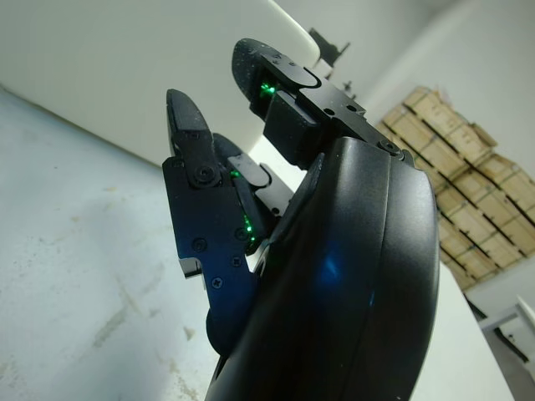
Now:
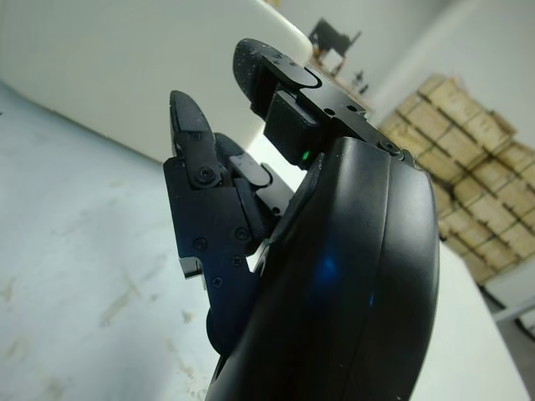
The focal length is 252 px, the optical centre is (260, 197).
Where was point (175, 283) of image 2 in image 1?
[176, 297]
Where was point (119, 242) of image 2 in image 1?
[116, 251]
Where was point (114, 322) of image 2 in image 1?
[110, 340]
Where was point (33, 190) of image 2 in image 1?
[21, 192]
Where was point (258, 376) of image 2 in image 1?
on the gripper
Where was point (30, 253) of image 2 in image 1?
[18, 263]
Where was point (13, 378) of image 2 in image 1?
out of view
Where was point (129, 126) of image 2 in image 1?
[126, 127]
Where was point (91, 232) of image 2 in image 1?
[85, 240]
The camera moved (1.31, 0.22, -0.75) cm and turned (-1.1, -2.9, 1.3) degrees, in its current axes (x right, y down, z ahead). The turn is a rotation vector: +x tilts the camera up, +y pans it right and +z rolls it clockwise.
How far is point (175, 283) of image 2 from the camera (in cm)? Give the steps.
Same point in image 1: (176, 297)
Lens distortion: small
With the camera's turn undone = (176, 297) rotated by (1.1, 2.9, -1.3) degrees = (193, 292)
Shift in x = 193 − 175 = 18 px
Pixels from centre = 193 − 260 = -67 px
Depth = (focal length × move right − pixels from centre × move ahead) / shift = (252 × 1.31 − (-67) × (-0.75)) / 18 = (330.12 − 50.25) / 18 = 279.87 / 18 = 15.5 cm
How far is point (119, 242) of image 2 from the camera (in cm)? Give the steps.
Same point in image 1: (116, 251)
Lens distortion: small
With the camera's turn undone = (116, 251) rotated by (1.1, 2.9, -1.3) degrees = (134, 248)
Shift in x = 134 − 119 = 15 px
Pixels from centre = 134 − 260 = -126 px
Depth = (focal length × move right − pixels from centre × move ahead) / shift = (252 × 1.31 − (-126) × (-0.75)) / 15 = (330.12 − 94.5) / 15 = 235.62 / 15 = 15.7 cm
